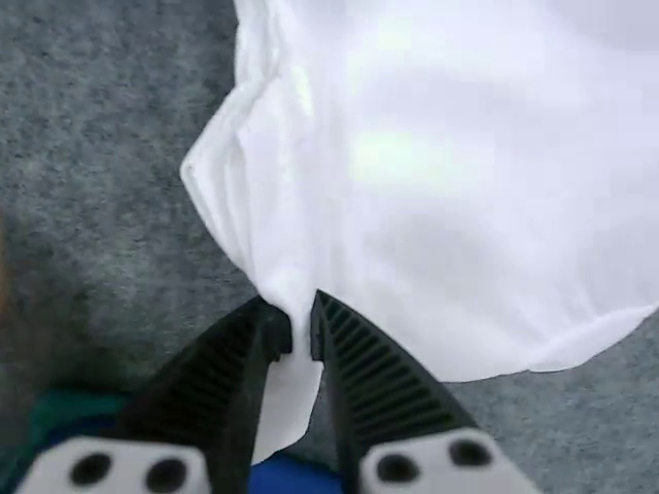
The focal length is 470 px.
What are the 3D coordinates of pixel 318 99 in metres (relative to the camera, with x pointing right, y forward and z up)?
(-0.002, 0.138, 0.042)

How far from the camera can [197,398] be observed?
3.55 inches

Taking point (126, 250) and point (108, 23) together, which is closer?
point (108, 23)

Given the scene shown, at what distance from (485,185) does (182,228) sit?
105 mm

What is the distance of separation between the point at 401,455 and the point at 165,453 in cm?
3.7

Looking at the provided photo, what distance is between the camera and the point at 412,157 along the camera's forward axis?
154mm

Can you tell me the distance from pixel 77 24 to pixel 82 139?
0.032 meters

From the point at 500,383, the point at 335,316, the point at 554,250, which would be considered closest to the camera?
the point at 335,316

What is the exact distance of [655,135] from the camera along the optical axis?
166 millimetres

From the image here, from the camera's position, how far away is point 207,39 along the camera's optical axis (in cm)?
13.4

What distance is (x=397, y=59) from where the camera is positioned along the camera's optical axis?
0.142 meters

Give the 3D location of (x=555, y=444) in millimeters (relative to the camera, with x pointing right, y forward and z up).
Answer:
(124, 251, -109)

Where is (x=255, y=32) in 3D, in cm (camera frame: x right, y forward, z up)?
(-1.9, 13.1, 5.8)

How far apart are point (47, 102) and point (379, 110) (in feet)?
0.320

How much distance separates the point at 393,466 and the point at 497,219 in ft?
0.375

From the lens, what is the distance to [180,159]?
14.9cm

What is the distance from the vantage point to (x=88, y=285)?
0.537ft

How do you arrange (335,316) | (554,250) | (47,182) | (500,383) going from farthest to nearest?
(500,383)
(554,250)
(47,182)
(335,316)

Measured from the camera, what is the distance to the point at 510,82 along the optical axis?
0.151 m

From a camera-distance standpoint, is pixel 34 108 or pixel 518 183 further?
pixel 518 183

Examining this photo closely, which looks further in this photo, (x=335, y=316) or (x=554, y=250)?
(x=554, y=250)

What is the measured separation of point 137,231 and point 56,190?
2.7 cm

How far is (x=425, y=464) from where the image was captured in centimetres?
7.4
